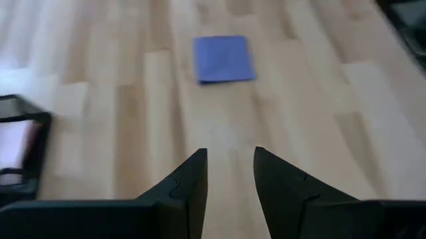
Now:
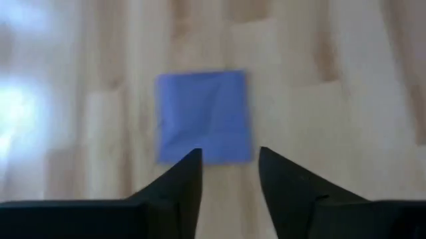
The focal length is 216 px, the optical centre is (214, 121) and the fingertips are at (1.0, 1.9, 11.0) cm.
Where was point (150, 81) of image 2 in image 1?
[187, 44]
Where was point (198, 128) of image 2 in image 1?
[219, 64]
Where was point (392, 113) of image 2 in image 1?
[326, 52]
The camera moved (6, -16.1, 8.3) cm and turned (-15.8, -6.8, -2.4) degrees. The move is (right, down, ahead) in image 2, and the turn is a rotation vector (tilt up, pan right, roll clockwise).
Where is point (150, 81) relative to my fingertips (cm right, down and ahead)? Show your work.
Match in image 1: (187, 44)
Lens distortion: small
With the camera's turn undone = (187, 44) rotated by (15.8, 6.8, 2.4) degrees = (216, -32)
Parallax in y = -32 − 81 = -113 px
Pixels from centre = -32 − 121 = -153 px
Depth = (focal length × move down − pixels from centre × move ahead) ÷ parallax = (216 × (-16.1) − (-153) × 8.3) ÷ (-113) = (-3477.6 − (-1269.9)) ÷ (-113) = -2207.7 ÷ (-113) = 19.5 cm
Right of the camera = (x − centre x) × depth ÷ focal length = (150 − 214) × 19.5 ÷ 216 = -5.8 cm
Down from the camera = (y − centre y) × depth ÷ focal length = (81 − 121) × 19.5 ÷ 216 = -3.6 cm
Offset = (right, down, depth) − fingertips = (-5.8, -3.6, 19.5) − (1.0, 1.9, 11.0) = (-6.8, -5.5, 8.5) cm
If I closed now, would that point be between the fingertips? no
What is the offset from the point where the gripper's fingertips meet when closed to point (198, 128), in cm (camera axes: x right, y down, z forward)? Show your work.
Match in image 1: (219, 64)
Lens distortion: small
With the camera's turn undone = (219, 64) rotated by (15.8, 6.8, 2.4) degrees = (251, -7)
Parallax in y = -7 − 128 = -135 px
Pixels from centre = -7 − 121 = -128 px
Depth = (focal length × move down − pixels from centre × move ahead) ÷ parallax = (216 × (-16.1) − (-128) × 8.3) ÷ (-135) = (-3477.6 − (-1062.4)) ÷ (-135) = -2415.2 ÷ (-135) = 17.9 cm
Right of the camera = (x − centre x) × depth ÷ focal length = (198 − 214) × 17.9 ÷ 216 = -1.3 cm
Down from the camera = (y − centre y) × depth ÷ focal length = (128 − 121) × 17.9 ÷ 216 = 0.6 cm
Offset = (right, down, depth) − fingertips = (-1.3, 0.6, 17.9) − (1.0, 1.9, 11.0) = (-2.3, -1.3, 6.9) cm
If I closed now, would that point be between the fingertips? no
